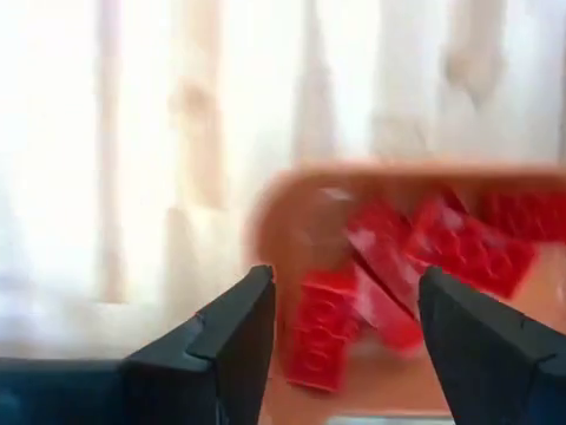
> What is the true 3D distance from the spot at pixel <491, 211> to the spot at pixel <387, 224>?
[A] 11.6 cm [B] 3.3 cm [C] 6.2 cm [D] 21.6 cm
C
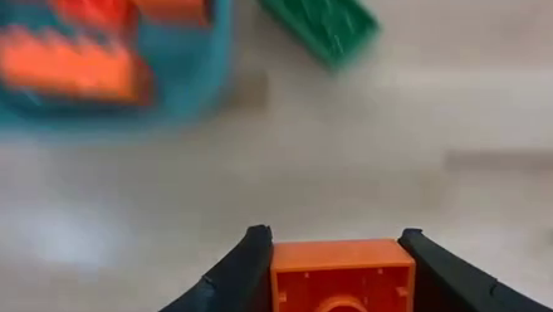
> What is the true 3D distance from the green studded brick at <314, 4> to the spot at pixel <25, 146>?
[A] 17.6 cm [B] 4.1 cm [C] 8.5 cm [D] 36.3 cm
A
